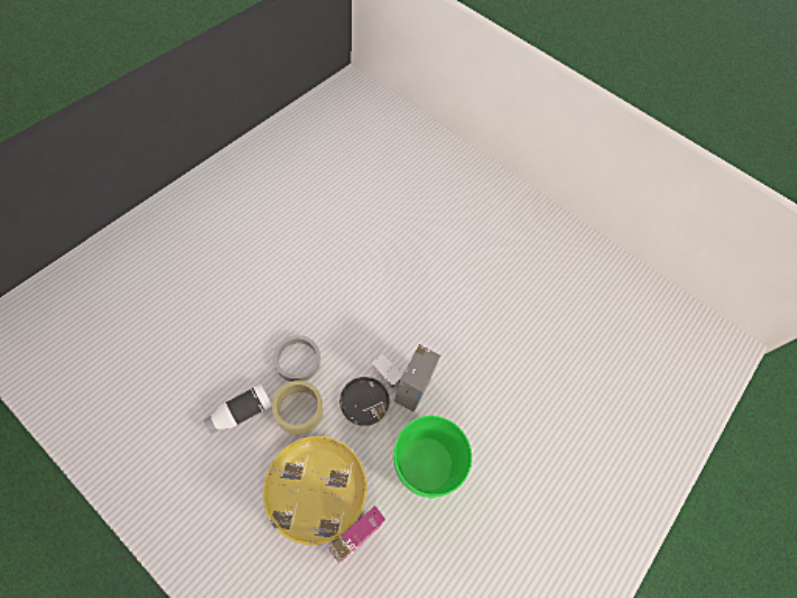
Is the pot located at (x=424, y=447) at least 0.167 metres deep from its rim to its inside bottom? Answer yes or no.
No.
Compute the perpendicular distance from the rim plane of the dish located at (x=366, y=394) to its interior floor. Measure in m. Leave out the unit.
0.011
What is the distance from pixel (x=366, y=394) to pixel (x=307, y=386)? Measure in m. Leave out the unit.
0.121
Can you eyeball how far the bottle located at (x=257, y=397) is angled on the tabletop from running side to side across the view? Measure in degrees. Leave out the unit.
32
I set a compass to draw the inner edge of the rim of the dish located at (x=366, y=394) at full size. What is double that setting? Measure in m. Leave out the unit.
0.094
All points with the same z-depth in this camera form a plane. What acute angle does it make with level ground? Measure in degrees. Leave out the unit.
28
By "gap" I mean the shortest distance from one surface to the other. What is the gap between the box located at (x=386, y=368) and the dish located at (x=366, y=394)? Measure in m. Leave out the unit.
0.011
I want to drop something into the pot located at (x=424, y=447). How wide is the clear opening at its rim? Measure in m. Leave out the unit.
0.131
